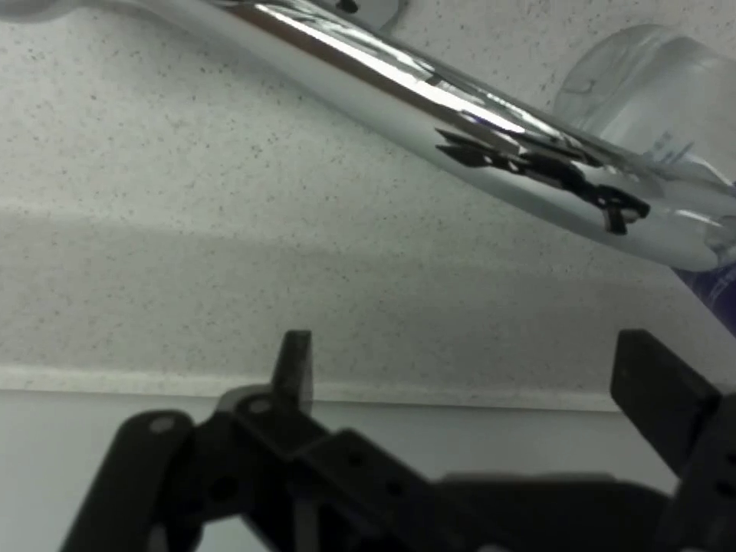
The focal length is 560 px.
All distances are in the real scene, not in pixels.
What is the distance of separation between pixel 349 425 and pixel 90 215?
164 mm

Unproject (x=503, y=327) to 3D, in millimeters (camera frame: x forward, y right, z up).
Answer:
(309, 73, -28)

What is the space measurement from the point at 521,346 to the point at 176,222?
19.2 centimetres

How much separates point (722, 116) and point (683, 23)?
0.227ft

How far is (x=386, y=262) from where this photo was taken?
1.056 feet

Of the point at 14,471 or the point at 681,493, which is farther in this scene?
the point at 14,471

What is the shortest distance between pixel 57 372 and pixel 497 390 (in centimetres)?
19.0

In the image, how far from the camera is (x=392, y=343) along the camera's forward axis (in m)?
0.27

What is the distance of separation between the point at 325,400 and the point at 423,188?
0.12 m

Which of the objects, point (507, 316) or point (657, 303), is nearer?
point (507, 316)

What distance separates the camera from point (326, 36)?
0.487ft

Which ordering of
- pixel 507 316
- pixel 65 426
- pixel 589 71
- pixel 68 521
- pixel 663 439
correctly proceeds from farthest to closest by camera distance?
pixel 507 316 > pixel 589 71 > pixel 65 426 > pixel 68 521 > pixel 663 439

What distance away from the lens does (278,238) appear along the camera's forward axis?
305 millimetres

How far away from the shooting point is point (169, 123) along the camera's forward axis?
25.5 centimetres

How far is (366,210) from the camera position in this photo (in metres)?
0.30

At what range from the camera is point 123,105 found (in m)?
0.25

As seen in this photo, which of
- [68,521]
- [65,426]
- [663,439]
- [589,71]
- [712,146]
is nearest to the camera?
[663,439]

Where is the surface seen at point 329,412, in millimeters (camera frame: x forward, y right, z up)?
(243, -17, -59)

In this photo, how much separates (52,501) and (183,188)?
152mm

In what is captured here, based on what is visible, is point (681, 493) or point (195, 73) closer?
point (681, 493)

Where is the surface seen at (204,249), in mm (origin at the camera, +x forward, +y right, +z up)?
(288, -85, 14)

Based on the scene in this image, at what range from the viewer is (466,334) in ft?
0.97

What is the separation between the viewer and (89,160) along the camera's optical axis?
25.9 centimetres
